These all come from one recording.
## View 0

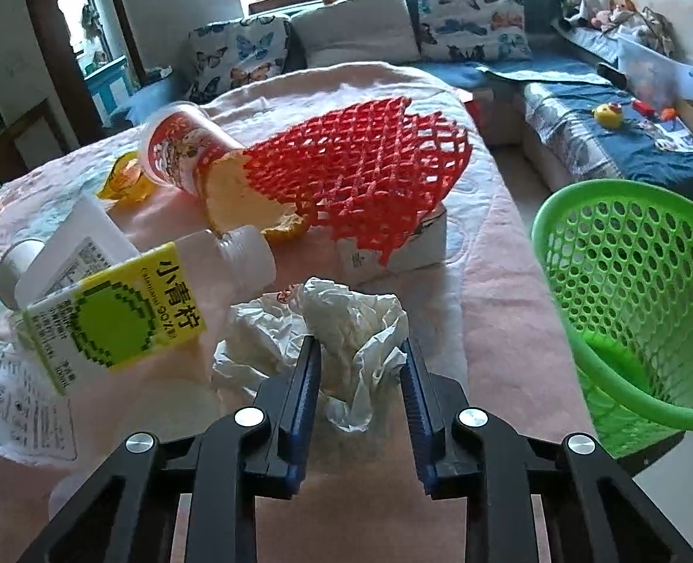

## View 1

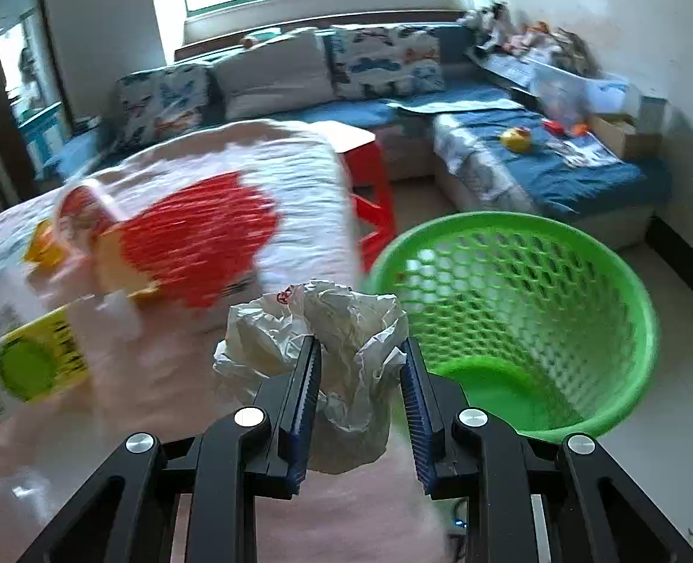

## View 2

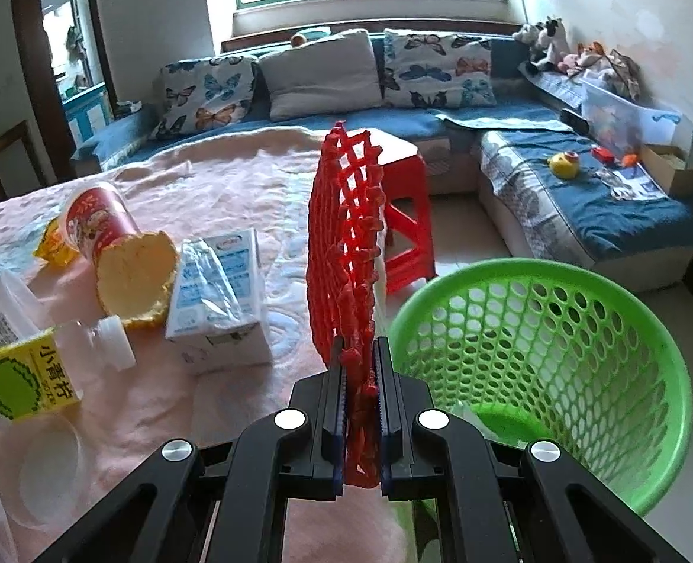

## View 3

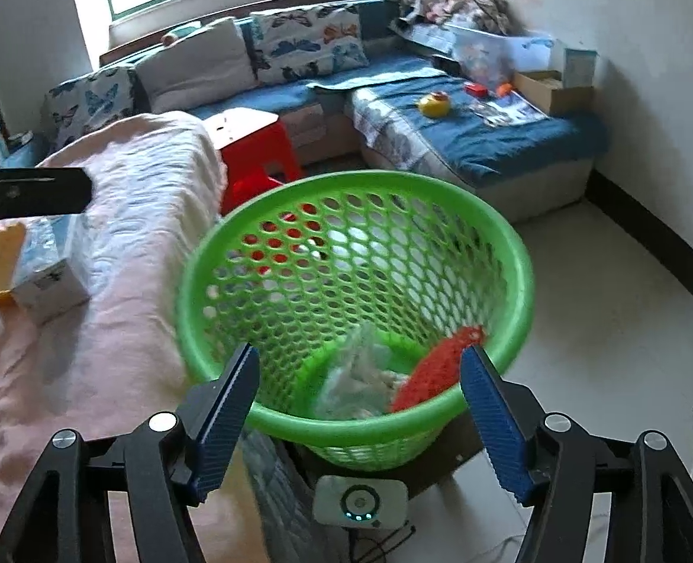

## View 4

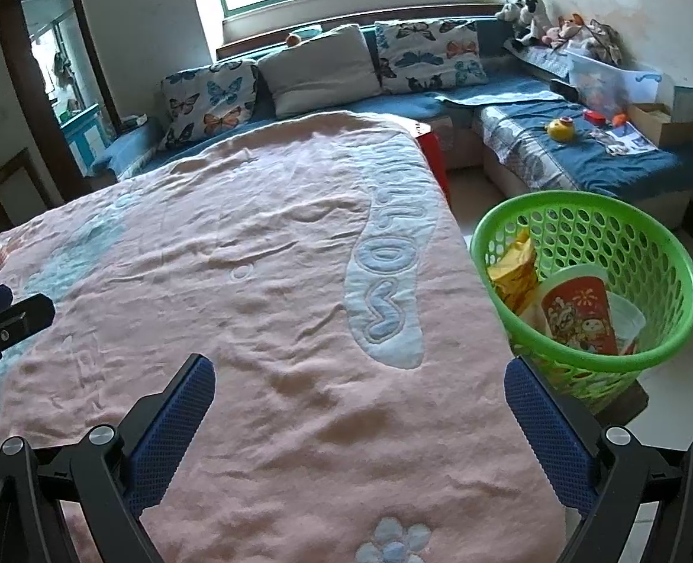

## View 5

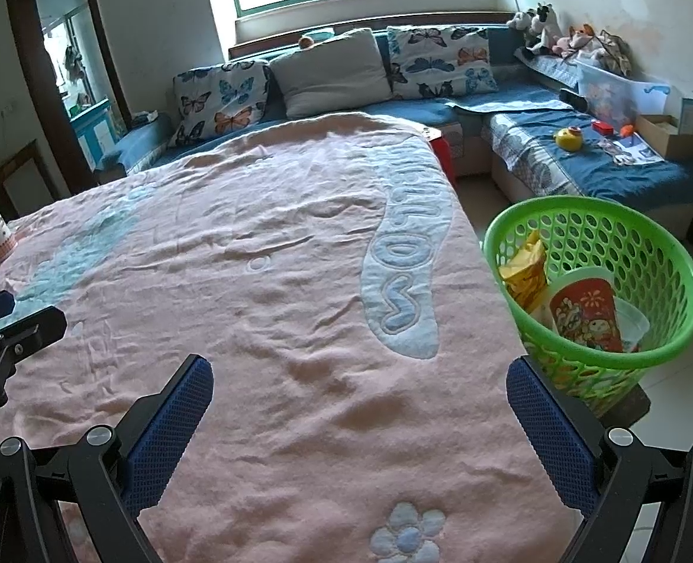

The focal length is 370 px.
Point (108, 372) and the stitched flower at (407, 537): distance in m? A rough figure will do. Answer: Roughly 0.3 m in a straight line.
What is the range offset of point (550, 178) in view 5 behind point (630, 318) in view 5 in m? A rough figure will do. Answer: My estimate is 0.7 m.
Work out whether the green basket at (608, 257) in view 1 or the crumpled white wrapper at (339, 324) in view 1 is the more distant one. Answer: The green basket is further.
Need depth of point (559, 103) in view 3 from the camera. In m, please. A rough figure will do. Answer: Looks like 1.0 m.
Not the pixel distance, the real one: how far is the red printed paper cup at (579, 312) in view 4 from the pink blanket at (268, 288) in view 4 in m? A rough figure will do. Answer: approx 0.3 m
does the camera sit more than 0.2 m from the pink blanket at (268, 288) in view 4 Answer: yep
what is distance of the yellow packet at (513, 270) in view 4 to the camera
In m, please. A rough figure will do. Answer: Roughly 0.3 m.
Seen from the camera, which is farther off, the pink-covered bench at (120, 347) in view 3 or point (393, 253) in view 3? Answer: Point (393, 253) in view 3 is the more distant one.
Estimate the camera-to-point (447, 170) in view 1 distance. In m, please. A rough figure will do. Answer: The camera is 1.4 m from point (447, 170) in view 1.
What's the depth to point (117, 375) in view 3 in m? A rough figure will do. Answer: I'd estimate 0.2 m.
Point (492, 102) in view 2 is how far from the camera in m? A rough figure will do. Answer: Estimated at 1.6 m.
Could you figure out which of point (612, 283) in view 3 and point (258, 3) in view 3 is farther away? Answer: Point (258, 3) in view 3 lies farther out.
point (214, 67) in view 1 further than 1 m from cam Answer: yep
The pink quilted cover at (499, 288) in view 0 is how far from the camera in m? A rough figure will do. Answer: The depth is 0.2 m.
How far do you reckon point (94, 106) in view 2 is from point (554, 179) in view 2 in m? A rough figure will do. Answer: Estimated: 4.0 m.
